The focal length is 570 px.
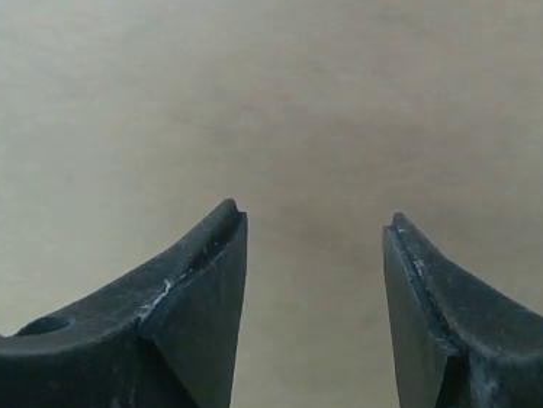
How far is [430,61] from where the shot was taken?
0.697 ft

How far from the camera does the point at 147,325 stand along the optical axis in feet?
0.273

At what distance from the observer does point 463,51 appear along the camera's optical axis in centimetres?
21.1

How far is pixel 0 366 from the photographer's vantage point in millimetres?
47

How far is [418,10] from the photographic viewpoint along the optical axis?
210 mm

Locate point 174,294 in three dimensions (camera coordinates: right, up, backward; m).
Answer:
(-0.015, -0.014, -0.097)

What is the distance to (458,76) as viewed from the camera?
0.212 meters

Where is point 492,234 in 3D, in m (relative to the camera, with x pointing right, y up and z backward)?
(0.088, -0.012, -0.220)

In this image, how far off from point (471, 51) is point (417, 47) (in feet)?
0.070

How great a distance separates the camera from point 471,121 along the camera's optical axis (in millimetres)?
214

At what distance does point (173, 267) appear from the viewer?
108mm

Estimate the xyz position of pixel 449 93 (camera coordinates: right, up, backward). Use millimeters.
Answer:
(69, 43, -213)

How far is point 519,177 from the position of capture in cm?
21.6
